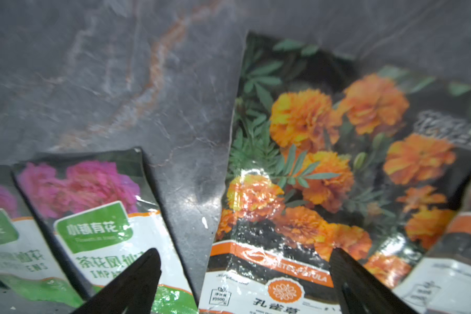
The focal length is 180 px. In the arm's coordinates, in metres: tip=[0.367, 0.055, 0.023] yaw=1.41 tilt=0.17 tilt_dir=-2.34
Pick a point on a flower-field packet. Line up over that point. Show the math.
Flower-field packet: at (360, 143)
Going straight down, the gripper lands at: (250, 234)
Gap right in the image ≈ 0.049 m
Gap up in the image ≈ 0.058 m
Image right, in the arm's axes = (cos(yaw), sin(yaw)) = (cos(1.41), sin(1.41)) = (0.160, 0.987)
Image up, in the arm's axes = (-sin(yaw), cos(yaw)) = (-0.987, 0.160)
Move = gap right × image right + gap up × image up = 0.049 × (0.160, 0.987) + 0.058 × (-0.987, 0.160) = (-0.049, 0.058) m
New position = tip + move = (0.367, 0.055) + (-0.049, 0.058) = (0.318, 0.113) m
Length of the move = √((-0.049)² + 0.058²) = 0.076 m
Lined up to begin with (within 0.02 m)? 0.076 ≥ 0.02, so no
